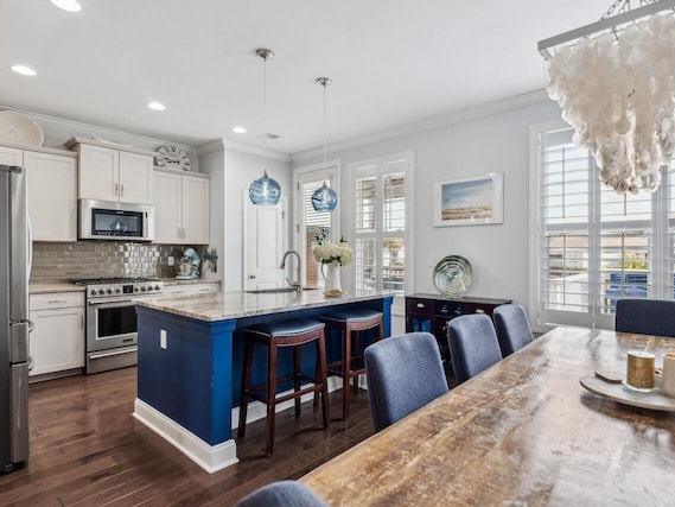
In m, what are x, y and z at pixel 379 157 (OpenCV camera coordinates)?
(0.50, -1.15, 4.80)

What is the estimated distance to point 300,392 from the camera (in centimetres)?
258

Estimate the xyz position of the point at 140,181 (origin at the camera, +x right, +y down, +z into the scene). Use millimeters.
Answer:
(-2223, -819, 4643)

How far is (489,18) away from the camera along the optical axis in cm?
245

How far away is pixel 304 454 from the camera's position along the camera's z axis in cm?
243

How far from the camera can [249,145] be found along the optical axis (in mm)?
5305

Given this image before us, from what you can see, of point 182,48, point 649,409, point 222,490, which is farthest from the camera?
point 182,48

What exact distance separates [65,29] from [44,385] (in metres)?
3.01

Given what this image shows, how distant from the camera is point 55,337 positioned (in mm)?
3878

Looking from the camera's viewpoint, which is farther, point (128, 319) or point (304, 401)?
point (128, 319)

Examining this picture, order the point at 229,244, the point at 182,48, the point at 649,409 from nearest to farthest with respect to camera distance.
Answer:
the point at 649,409
the point at 182,48
the point at 229,244

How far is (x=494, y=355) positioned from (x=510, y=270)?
2032 mm

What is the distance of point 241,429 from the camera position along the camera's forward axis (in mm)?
2635

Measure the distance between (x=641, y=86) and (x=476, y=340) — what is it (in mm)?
1144

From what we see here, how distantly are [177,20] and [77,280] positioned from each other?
314cm

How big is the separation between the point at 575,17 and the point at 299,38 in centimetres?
173

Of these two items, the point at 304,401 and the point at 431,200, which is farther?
the point at 431,200

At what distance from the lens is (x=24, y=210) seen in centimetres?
229

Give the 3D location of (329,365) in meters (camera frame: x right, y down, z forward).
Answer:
(-0.06, 0.87, 3.15)

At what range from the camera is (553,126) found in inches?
135

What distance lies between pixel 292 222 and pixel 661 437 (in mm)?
5140

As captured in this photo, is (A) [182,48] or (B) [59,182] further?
(B) [59,182]

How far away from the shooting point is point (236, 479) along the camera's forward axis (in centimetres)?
217
